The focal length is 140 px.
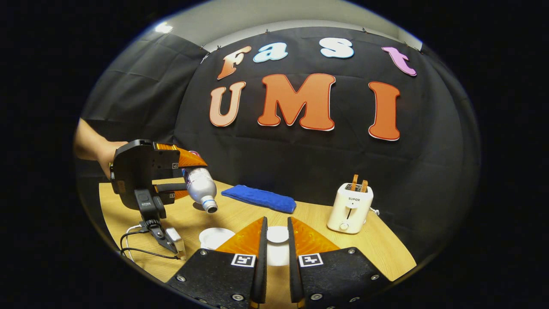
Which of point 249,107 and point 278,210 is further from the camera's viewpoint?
point 249,107

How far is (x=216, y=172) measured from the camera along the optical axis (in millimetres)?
803

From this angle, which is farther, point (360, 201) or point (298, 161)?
point (298, 161)

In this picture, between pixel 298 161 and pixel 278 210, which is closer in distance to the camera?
pixel 278 210

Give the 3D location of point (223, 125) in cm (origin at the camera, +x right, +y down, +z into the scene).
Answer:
(-30.7, -21.4, 74.1)

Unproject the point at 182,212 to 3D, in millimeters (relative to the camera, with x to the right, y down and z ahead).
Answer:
(-344, 225, 378)

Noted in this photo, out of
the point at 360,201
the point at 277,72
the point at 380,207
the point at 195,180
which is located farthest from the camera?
the point at 277,72

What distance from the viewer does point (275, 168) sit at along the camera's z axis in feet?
2.145

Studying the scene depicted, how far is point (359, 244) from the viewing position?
0.264m

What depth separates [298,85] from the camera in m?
0.551

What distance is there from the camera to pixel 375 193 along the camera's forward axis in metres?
0.475

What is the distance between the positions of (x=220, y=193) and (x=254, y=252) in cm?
63.7

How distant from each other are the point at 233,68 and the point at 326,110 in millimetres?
722

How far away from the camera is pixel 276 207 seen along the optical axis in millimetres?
538

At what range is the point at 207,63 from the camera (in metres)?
0.824

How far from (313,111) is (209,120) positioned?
0.644 meters

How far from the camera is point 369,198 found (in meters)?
0.311

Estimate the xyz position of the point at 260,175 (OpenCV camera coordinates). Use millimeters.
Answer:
(-79, 100, 691)

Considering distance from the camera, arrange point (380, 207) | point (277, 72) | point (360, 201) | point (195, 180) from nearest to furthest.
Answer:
point (195, 180), point (360, 201), point (380, 207), point (277, 72)

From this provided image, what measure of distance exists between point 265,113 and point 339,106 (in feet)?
1.133

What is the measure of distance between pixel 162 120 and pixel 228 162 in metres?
0.723

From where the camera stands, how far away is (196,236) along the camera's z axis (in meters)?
0.272

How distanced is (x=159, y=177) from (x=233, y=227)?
0.625 meters
